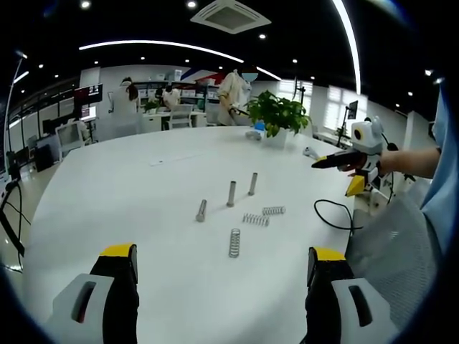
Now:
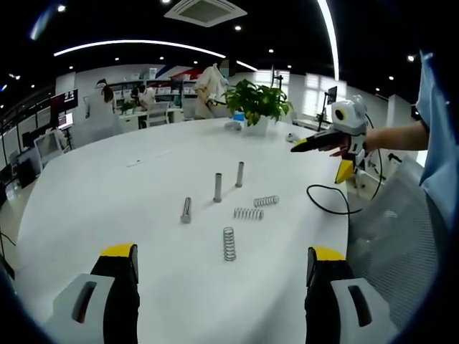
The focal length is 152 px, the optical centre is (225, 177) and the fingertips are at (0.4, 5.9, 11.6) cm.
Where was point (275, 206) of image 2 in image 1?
[282, 215]
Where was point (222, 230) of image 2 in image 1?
[230, 231]
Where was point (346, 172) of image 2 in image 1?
[355, 187]
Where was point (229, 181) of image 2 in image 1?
[243, 189]
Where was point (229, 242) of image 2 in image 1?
[234, 242]
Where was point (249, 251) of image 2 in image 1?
[253, 254]
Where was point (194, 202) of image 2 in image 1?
[209, 204]
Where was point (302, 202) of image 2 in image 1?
[307, 214]
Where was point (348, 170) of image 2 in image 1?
[359, 186]
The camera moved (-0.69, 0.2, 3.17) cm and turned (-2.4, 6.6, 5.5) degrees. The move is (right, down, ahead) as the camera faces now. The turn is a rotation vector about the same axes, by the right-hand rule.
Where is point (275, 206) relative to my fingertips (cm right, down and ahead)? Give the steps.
In image 1: (282, 215)
Lens distortion: too large to triangulate
Estimated depth ≈ 29.1 cm
Right of the camera ≈ 10.2 cm
Down from the camera ≈ 5.7 cm
Offset = (right, down, depth) - fingertips = (10.2, 5.7, 29.1) - (0.4, 5.9, 11.6) = (9.8, -0.2, 17.5) cm
Between the fingers? no
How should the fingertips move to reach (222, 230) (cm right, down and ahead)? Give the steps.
In image 1: (230, 231)
Lens distortion: small
With the camera's turn undone = (230, 231) rotated by (2.4, -6.6, -5.5) degrees = (217, 224)
Parallax in y = 224 - 230 = -6 px, too small to triangulate
Estimated depth ≈ 22.9 cm
Right of the camera ≈ -0.4 cm
Down from the camera ≈ 8.3 cm
Offset = (right, down, depth) - fingertips = (-0.4, 8.3, 22.9) - (0.4, 5.9, 11.6) = (-0.8, 2.4, 11.3) cm
Between the fingers? no
